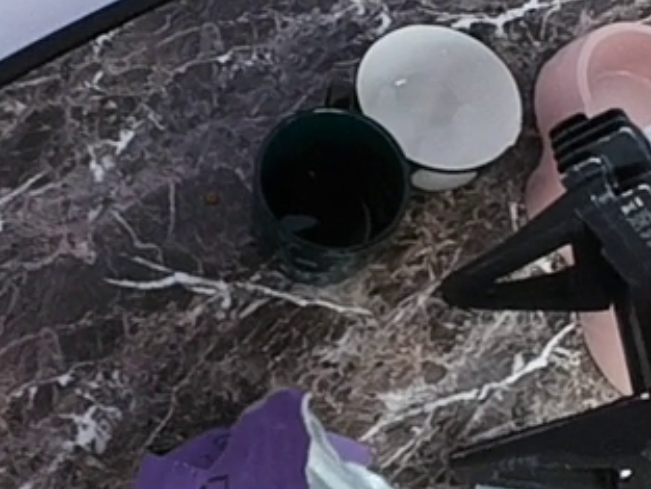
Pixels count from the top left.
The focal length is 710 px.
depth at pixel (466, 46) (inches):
18
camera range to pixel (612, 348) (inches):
18
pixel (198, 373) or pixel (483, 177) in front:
pixel (198, 373)
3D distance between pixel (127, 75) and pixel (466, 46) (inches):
10
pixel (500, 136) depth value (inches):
18
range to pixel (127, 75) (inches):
19
